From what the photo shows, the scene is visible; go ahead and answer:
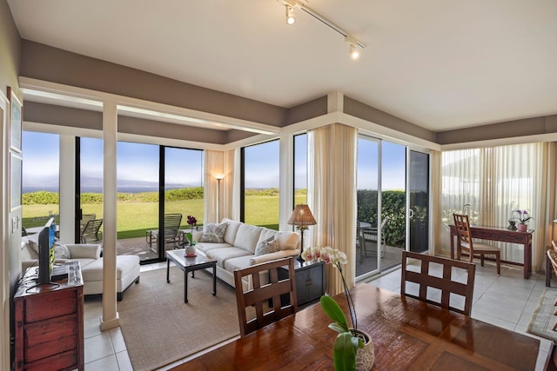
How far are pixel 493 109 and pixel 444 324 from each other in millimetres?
4156

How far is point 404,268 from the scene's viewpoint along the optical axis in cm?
194

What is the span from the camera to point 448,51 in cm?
239

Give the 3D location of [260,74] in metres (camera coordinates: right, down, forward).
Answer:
(-0.21, -1.29, 2.96)

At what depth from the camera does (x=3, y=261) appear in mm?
1674

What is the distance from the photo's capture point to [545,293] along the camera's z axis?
143 inches

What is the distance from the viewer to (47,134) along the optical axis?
408 cm

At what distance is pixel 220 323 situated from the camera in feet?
9.21

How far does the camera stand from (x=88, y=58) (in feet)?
8.40

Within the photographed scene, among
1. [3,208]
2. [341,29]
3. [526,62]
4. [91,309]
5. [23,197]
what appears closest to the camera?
[3,208]

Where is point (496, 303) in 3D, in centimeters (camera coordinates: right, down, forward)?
(283, 154, 331)

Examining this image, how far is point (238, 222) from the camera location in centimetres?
491

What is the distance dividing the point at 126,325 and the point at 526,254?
234 inches

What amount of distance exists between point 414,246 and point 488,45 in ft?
13.5

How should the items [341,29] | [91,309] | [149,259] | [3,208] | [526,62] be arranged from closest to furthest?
[3,208] → [341,29] → [526,62] → [91,309] → [149,259]

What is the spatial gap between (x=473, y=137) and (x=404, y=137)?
184 centimetres

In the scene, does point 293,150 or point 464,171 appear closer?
point 293,150

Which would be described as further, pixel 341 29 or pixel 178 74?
pixel 178 74

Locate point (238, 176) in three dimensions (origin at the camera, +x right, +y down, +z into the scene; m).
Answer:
(-0.90, -0.19, 5.69)

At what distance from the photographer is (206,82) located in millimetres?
3176

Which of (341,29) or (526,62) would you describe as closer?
(341,29)

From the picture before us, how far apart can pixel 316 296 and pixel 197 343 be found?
1.44 m

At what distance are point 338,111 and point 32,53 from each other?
3.23 metres
